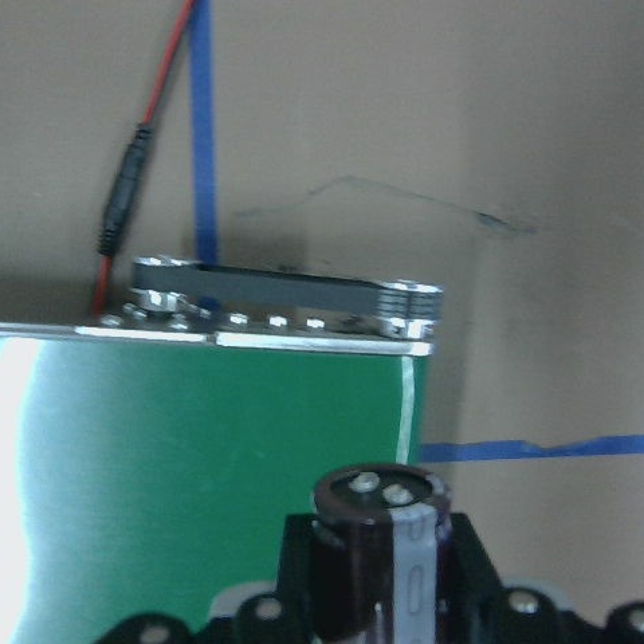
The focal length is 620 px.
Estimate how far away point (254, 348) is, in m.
0.214
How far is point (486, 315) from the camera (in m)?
0.283
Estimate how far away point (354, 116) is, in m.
0.267
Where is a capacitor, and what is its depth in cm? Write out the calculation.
Position in the image: (381, 544)
Edge pixels: (310, 554), (452, 554)
Size in the image = 452 − 310 = 142 px
True size ≈ 3.0 cm
Depth = focal length × true size ÷ size in the image = 620 × 3.0 ÷ 142 = 13.1 cm
